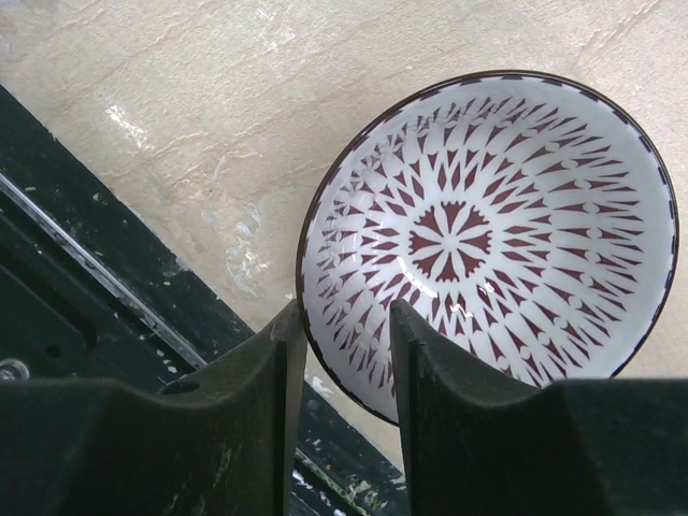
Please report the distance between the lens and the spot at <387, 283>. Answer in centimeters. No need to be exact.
17 cm

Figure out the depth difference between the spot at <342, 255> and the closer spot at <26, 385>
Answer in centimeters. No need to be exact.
12 cm

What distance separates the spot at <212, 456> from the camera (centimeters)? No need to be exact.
6 cm

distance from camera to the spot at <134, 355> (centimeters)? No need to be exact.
20 cm

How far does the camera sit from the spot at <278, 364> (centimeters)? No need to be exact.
10 cm

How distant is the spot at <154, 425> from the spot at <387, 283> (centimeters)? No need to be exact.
13 cm

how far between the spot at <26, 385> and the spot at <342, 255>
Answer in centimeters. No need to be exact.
12 cm

